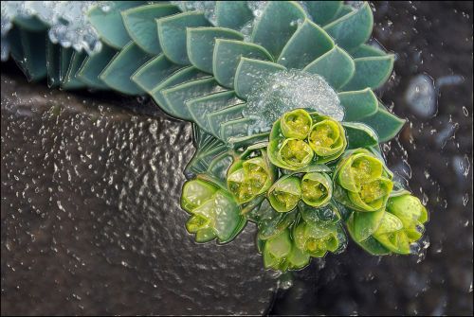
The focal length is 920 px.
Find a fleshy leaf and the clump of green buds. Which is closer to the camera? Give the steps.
Fleshy leaf: at (188, 94), depth ≈ 24.1 cm
Clump of green buds: at (304, 196), depth ≈ 20.0 cm
Comparison: 20.0 < 24.1
Closer to the camera: clump of green buds
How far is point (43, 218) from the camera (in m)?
0.272
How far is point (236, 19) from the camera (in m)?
0.250
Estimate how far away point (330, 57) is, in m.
0.223
